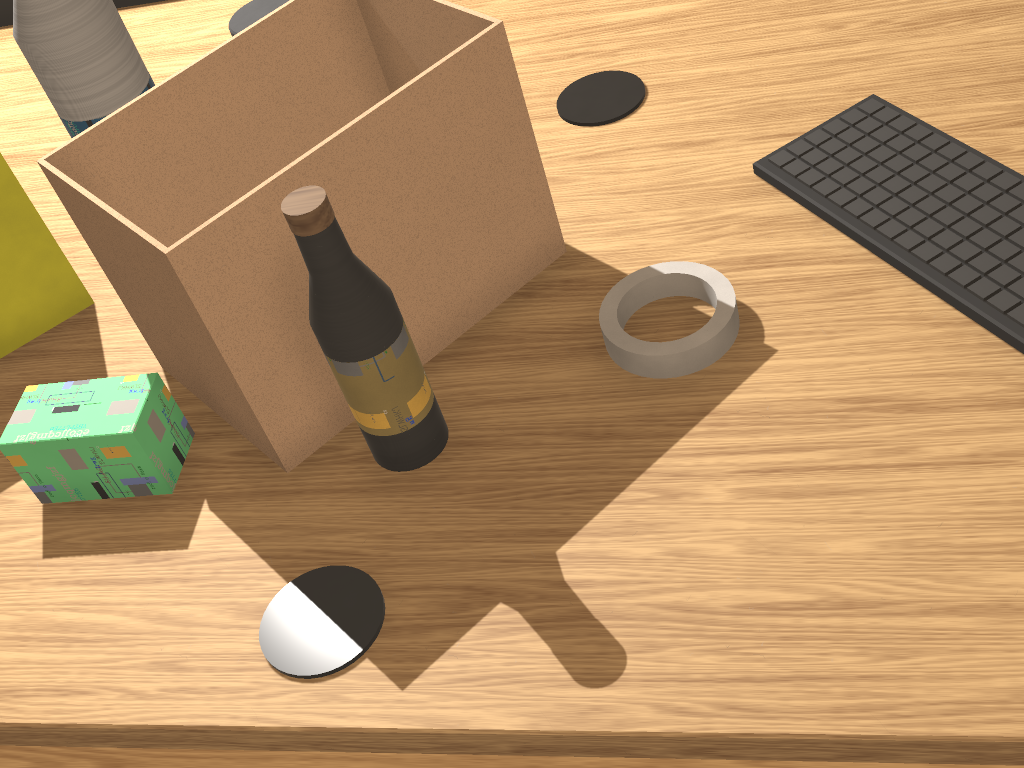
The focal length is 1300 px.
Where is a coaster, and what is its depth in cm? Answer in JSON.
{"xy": [322, 622], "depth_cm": 87.5}
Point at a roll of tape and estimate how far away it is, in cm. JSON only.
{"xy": [679, 350], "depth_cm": 94.5}
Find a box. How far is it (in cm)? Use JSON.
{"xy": [98, 439], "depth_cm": 96.5}
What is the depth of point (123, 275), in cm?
99.0
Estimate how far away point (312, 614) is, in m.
0.88
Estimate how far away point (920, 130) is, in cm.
106.5
